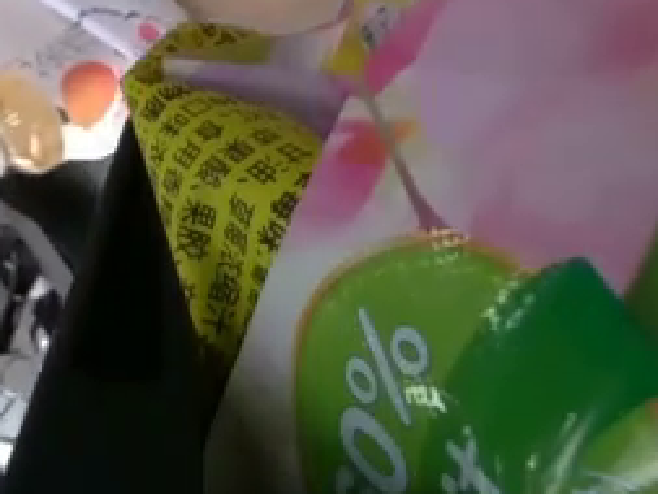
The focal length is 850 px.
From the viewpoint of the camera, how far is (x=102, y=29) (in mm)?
483

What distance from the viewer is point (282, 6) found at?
0.504m

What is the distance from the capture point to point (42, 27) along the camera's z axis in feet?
1.981

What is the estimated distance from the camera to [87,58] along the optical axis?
511 mm

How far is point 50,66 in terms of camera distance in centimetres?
50.2

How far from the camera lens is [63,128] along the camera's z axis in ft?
1.637
